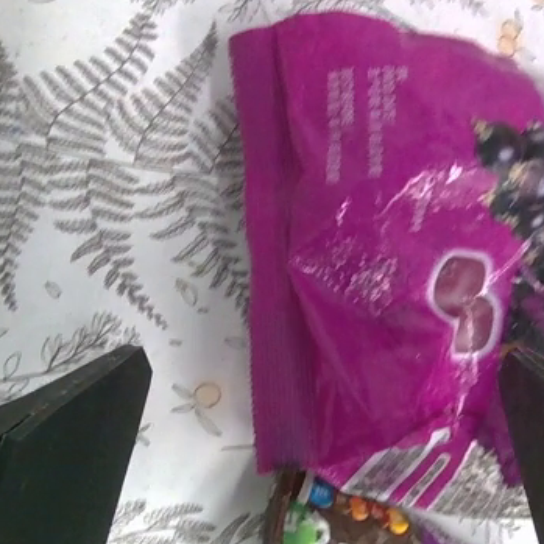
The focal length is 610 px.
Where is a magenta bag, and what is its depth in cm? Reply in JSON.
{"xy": [418, 237], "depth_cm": 17.3}
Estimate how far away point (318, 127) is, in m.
0.17
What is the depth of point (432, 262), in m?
0.18
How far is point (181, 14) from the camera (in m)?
0.20
